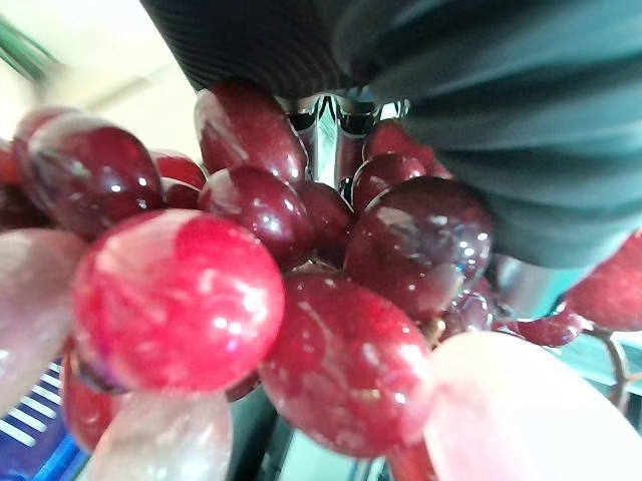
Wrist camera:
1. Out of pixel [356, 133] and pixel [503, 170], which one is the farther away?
pixel [356, 133]
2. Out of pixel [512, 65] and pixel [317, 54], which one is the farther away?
pixel [317, 54]
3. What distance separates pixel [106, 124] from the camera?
7.0cm
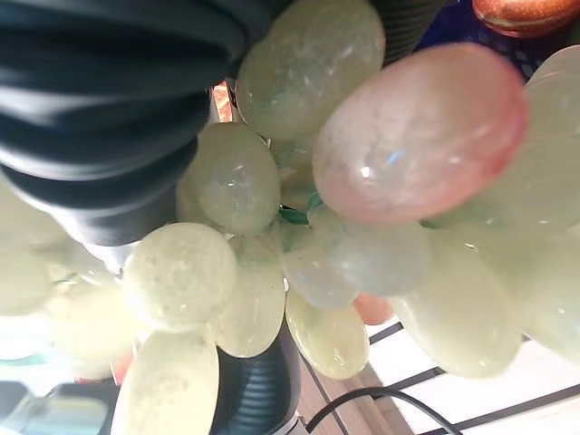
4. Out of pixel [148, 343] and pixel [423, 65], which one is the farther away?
pixel [148, 343]
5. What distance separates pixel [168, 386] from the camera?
6.9cm
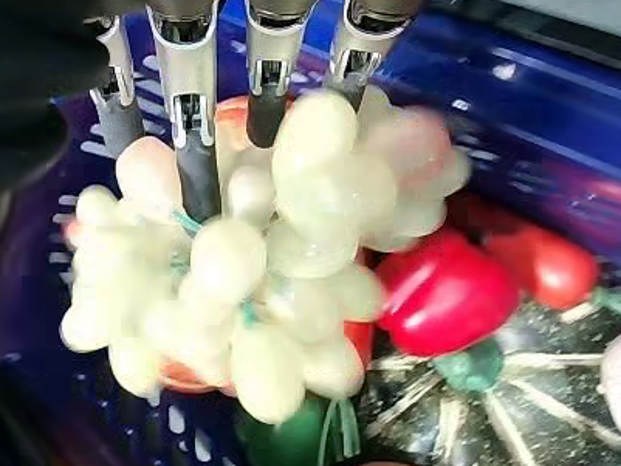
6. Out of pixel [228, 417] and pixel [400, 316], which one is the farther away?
pixel [228, 417]
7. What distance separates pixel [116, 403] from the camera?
31.5cm
